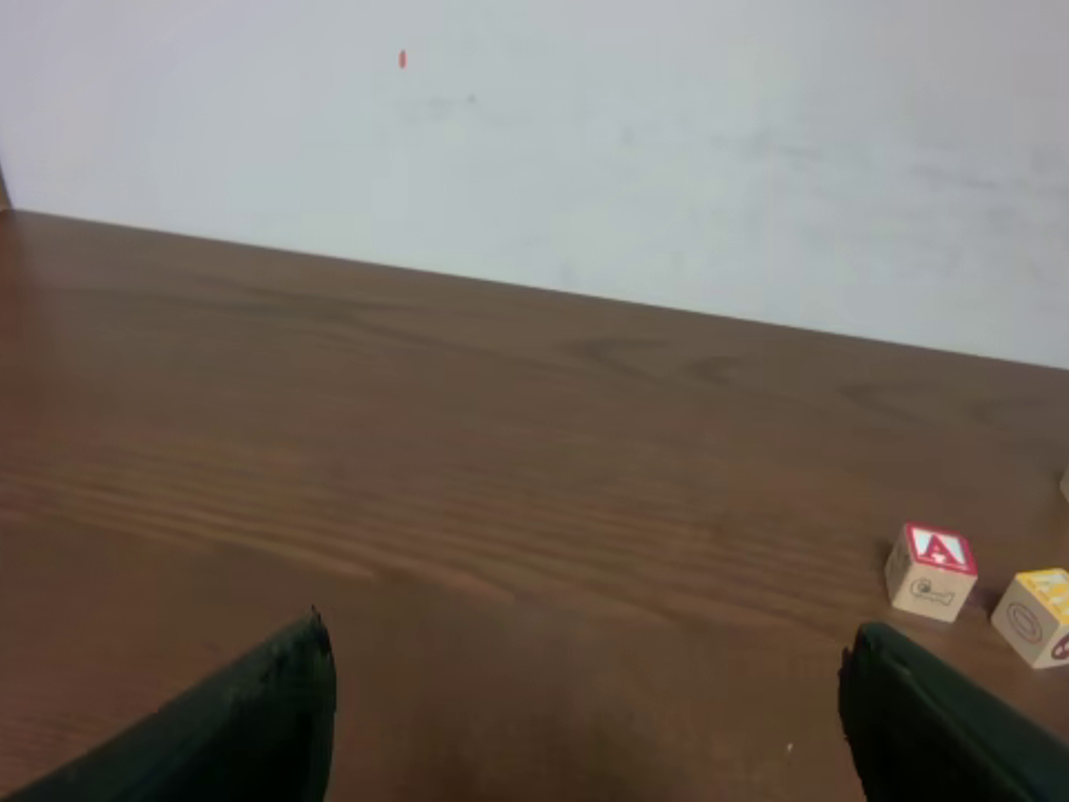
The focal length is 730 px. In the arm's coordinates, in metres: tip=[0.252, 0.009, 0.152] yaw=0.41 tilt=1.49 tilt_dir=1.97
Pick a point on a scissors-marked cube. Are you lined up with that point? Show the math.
Scissors-marked cube: pixel (1047, 615)
Where the gripper would land if lowered vertically: below the image
Offset right in the image ≈ 0.218 m
Offset up in the image ≈ 0.155 m
Image right, in the arm's axes = (cos(yaw), sin(yaw)) = (cos(0.41), sin(0.41)) = (0.917, 0.399)
Image up, in the arm's axes = (-sin(yaw), cos(yaw)) = (-0.399, 0.917)
Move = offset right × image right + offset up × image up = 0.218 × (0.917, 0.399) + 0.155 × (-0.399, 0.917) = (0.138, 0.229) m
Target = tip + move = (0.252, 0.009) + (0.138, 0.229) = (0.390, 0.238) m
Length of the move = √(0.138² + 0.229²) = 0.267 m
Lined up (within 0.02 m)? 0.267 ≥ 0.02, so no
